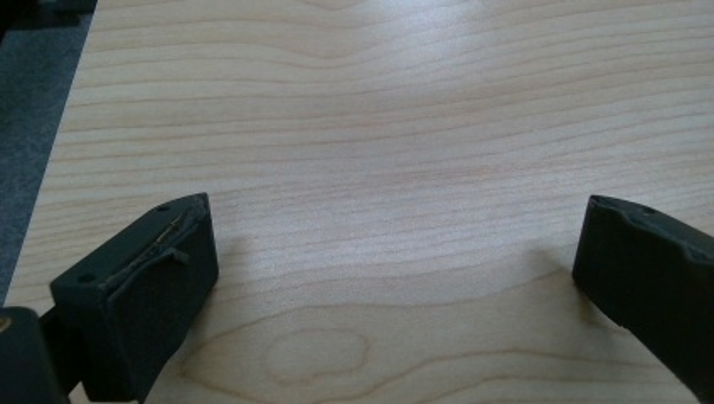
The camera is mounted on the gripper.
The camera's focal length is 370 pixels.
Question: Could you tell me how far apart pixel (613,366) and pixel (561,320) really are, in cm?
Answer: 1.5 centimeters.

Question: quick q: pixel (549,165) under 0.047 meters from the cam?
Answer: No.

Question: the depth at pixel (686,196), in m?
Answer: 0.104 meters.

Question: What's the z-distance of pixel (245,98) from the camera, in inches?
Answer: 4.7 inches.

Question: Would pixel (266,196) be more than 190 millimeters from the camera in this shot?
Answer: No.

